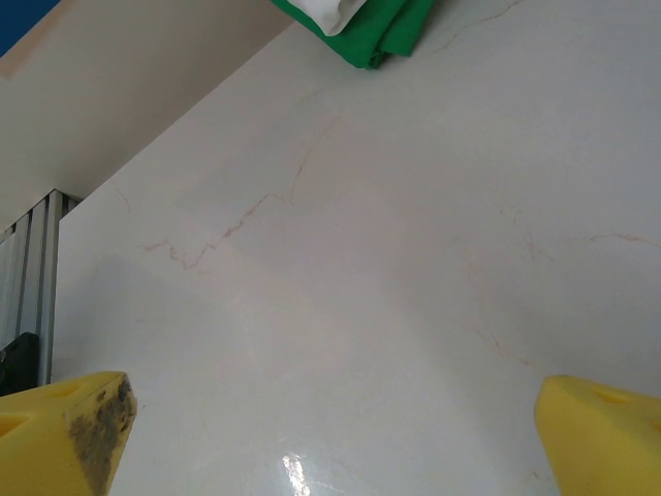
<question>Vertically, in the tool's frame, how far is it from the tool tip's line to the limp green cloth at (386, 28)?</question>
<answer>8.3 centimeters up.</answer>
<question>Ignoring left-right and up-down, how far ahead of the fingers along the tool axis is the limp green cloth?</question>
<answer>~26.2 centimeters.</answer>
<question>Tell me the sideways distance I'd have to cover to line up with the limp green cloth.</question>
<answer>3.8 centimeters to the right.</answer>
